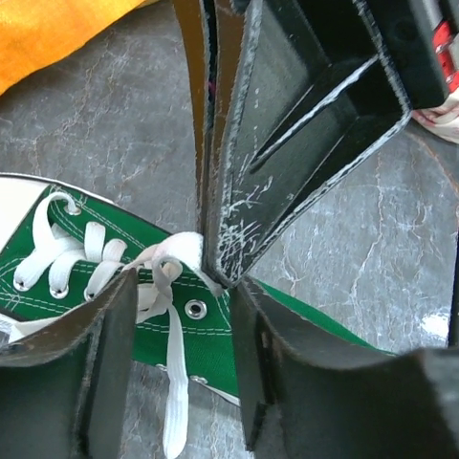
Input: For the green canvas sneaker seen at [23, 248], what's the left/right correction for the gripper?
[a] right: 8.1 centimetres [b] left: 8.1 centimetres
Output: [b]
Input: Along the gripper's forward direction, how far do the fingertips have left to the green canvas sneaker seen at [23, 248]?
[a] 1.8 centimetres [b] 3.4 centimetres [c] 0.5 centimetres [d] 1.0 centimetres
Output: [b]
